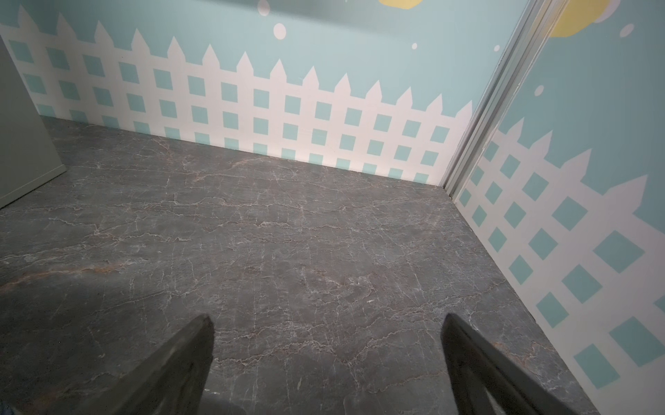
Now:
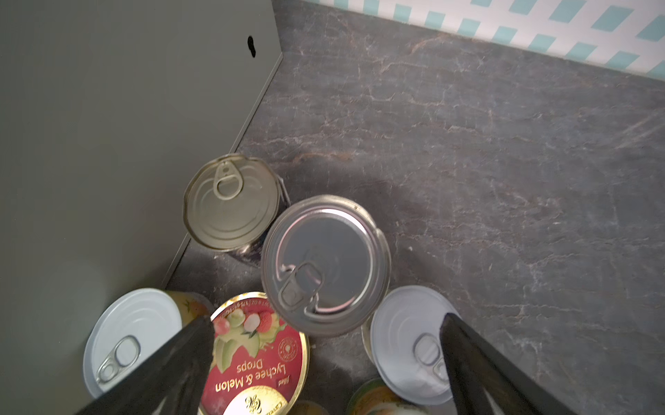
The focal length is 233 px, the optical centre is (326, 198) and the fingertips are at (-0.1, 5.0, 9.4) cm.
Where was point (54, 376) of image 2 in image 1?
out of view
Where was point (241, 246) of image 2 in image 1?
out of view
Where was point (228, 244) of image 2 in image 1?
out of view
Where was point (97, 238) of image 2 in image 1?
out of view
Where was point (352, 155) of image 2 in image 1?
[121, 265]
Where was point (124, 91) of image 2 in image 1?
out of view
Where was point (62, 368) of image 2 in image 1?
out of view
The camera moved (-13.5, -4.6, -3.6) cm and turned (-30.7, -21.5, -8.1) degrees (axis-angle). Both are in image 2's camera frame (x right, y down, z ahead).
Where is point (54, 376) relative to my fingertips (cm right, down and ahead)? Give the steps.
In image 1: out of view, so can't triangulate
Depth ~ 16.9 cm
Right of the camera ~ -19.8 cm
Down from the camera ~ 12.2 cm
Offset = (right, down, depth) - fingertips = (-19.8, 12.2, 16.9) - (-0.1, 5.0, 9.4) = (-19.7, 7.2, 7.5) cm
Between the fingers? no
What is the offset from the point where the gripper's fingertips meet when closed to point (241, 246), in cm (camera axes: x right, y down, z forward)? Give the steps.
In image 1: out of view, so can't triangulate
Depth ~ 16.8 cm
Right of the camera ~ -6.1 cm
Down from the camera ~ 3.3 cm
Offset = (right, down, depth) - fingertips = (-6.1, 3.3, 16.8) - (-0.1, 5.0, 9.4) = (-6.0, -1.7, 7.4) cm
Between the fingers? no
